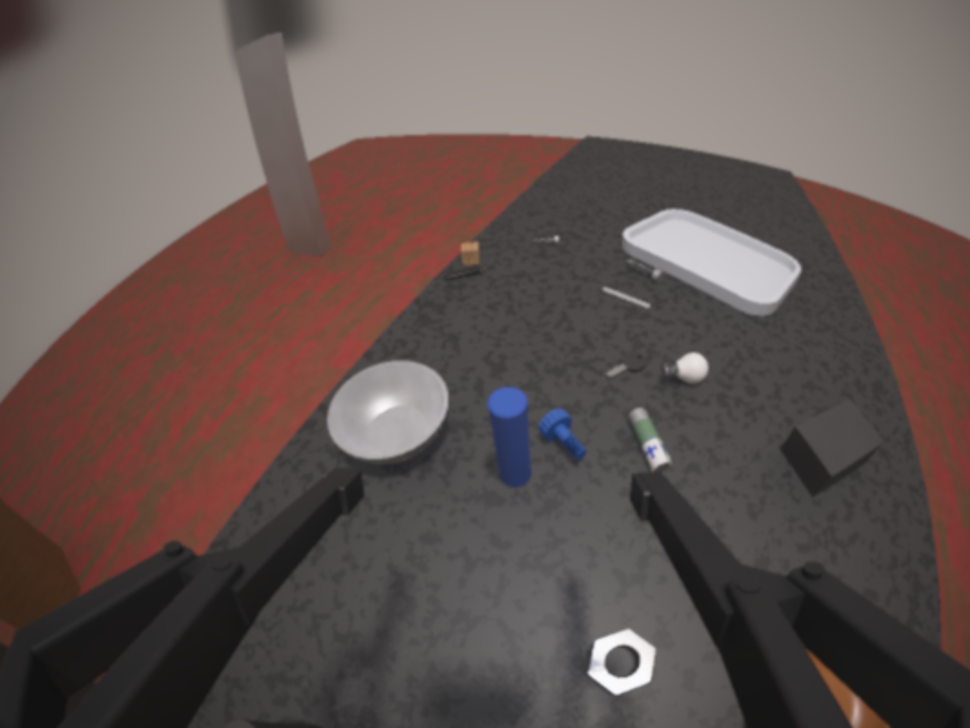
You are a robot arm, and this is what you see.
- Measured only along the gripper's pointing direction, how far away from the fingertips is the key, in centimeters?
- about 23.1 centimeters
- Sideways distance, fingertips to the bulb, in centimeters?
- right: 14.1 centimeters
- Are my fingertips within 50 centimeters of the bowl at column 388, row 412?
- yep
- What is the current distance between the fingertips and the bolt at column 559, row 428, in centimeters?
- about 17.1 centimeters
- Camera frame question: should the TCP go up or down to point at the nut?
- down
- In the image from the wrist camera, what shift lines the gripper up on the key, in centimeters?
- right: 9.8 centimeters and up: 0.3 centimeters
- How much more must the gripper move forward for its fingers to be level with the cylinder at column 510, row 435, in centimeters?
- about 10.8 centimeters
